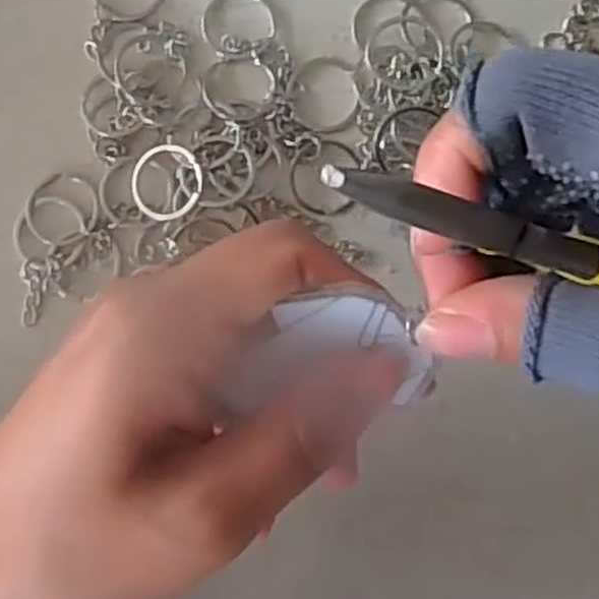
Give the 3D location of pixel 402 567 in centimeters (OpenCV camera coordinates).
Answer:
(3.2, 8.7, 29.4)

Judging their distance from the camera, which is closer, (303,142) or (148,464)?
(148,464)

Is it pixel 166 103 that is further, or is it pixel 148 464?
pixel 166 103

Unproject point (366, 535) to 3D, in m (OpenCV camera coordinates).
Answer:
(0.020, 0.078, 0.294)

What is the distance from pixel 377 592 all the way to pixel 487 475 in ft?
0.17

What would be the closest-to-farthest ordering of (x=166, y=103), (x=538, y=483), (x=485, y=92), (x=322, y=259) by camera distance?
(x=485, y=92)
(x=322, y=259)
(x=166, y=103)
(x=538, y=483)

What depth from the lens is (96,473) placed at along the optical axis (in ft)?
0.55

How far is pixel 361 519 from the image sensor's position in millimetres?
295

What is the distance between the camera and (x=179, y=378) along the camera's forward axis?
0.17 metres

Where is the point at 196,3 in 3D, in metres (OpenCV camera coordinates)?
(-0.034, -0.100, 0.260)

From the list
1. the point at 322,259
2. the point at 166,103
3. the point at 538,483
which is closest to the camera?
the point at 322,259

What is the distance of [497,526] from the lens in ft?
0.96

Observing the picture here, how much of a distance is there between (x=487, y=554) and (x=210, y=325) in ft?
0.53

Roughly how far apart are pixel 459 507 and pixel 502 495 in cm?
1.5

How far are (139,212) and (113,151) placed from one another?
2.2 centimetres

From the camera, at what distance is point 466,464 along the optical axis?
0.967 ft

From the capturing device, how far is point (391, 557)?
29.4cm

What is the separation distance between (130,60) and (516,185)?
0.14m

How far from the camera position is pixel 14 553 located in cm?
17.3

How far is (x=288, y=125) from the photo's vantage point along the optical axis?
0.26 metres

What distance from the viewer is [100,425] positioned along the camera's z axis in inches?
6.64

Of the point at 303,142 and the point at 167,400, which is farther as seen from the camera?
the point at 303,142

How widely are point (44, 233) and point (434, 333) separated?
0.461ft
